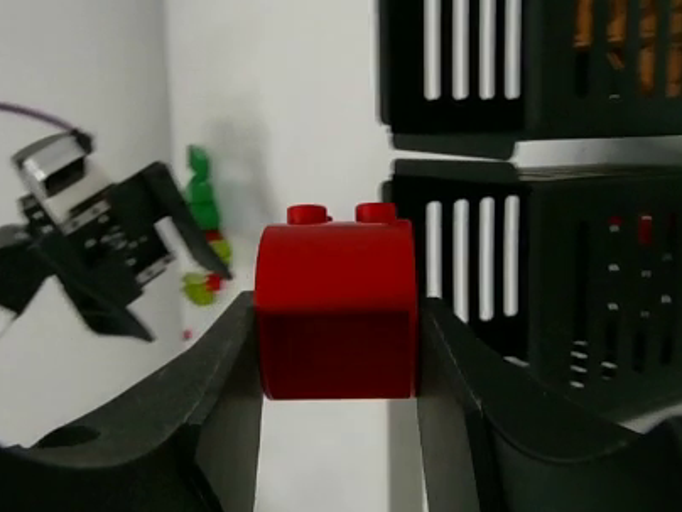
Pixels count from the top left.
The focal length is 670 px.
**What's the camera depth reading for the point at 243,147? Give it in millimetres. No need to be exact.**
The z-distance from the camera to the point at 243,147 is 719 millimeters.

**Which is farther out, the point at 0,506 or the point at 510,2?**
Comparing the point at 0,506 with the point at 510,2, the object at greater depth is the point at 510,2.

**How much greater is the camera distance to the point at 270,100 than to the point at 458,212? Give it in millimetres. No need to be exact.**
The front-to-back separation from the point at 458,212 back to the point at 270,100 is 378 millimeters.

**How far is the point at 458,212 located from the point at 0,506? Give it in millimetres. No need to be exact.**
The Euclidean distance from the point at 458,212 to the point at 0,506 measures 227 millimeters.

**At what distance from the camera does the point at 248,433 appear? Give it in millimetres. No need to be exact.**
The range from the camera to the point at 248,433 is 116 millimeters.

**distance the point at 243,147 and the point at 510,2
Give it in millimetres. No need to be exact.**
The point at 243,147 and the point at 510,2 are 487 millimeters apart.

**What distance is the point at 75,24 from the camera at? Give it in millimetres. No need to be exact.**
The depth of the point at 75,24 is 1007 millimeters.

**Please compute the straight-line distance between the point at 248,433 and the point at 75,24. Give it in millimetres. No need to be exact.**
The distance of the point at 248,433 from the point at 75,24 is about 1049 millimeters.

